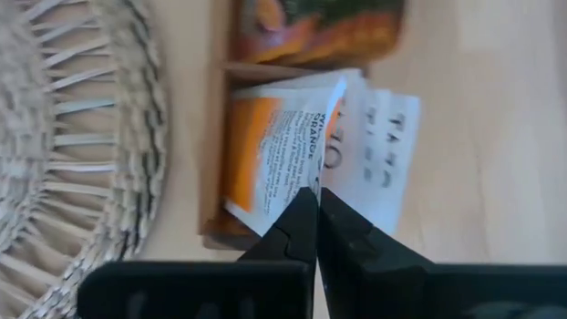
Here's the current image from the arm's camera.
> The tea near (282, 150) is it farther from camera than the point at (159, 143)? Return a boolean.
False
